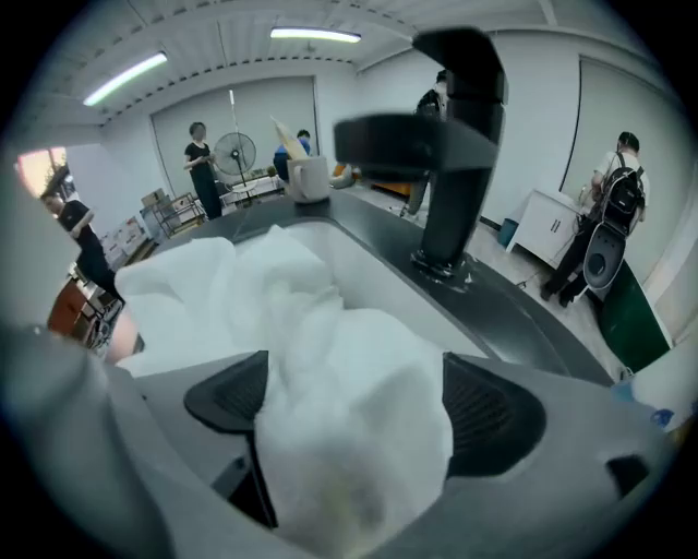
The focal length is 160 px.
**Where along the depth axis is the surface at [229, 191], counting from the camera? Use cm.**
219.5 centimetres

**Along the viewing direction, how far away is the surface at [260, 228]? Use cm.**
25.8 centimetres

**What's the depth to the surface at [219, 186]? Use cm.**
213.3 centimetres

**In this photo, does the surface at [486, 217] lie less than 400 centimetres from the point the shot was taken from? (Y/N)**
Y

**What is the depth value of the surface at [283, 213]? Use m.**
0.306 metres

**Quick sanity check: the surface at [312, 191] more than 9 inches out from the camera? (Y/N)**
Y

